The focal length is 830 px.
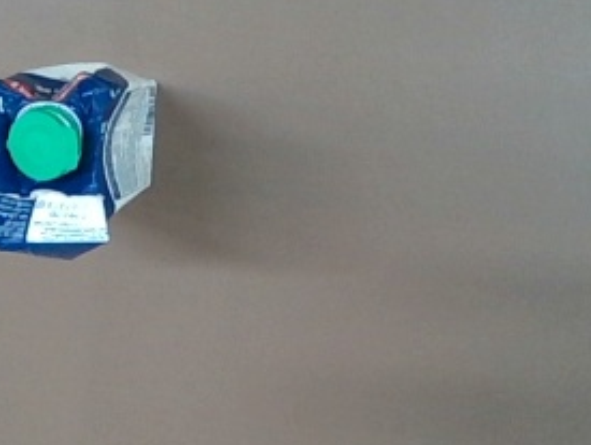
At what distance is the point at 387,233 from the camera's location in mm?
575

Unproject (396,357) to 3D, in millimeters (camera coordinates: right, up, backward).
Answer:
(69, -95, -593)

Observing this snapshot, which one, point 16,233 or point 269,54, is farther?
point 269,54

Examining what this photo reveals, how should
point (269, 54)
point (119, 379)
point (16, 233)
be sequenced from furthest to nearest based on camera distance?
point (119, 379) → point (269, 54) → point (16, 233)

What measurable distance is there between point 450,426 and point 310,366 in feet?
0.362

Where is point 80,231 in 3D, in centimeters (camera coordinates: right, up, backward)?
(-9.5, -0.4, -36.1)

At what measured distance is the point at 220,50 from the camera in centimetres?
54.1

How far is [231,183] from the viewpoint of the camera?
559 mm

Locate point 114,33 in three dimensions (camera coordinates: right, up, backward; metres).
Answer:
(-0.117, 0.123, -0.533)

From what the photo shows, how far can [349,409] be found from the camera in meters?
0.598

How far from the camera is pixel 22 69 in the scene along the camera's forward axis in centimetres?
53.2

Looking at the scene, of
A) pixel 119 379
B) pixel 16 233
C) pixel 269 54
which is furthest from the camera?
pixel 119 379

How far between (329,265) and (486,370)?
135 millimetres

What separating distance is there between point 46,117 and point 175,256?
0.231 m

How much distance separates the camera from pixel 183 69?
54.1 cm

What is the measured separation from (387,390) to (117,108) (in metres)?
0.303

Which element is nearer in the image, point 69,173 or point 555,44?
point 69,173

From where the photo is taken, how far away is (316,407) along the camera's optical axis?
0.596m

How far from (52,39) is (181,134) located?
104mm

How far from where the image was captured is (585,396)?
610 millimetres

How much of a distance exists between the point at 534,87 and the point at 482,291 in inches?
5.47

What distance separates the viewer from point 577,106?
56.8cm

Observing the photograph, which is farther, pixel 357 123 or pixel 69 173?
pixel 357 123
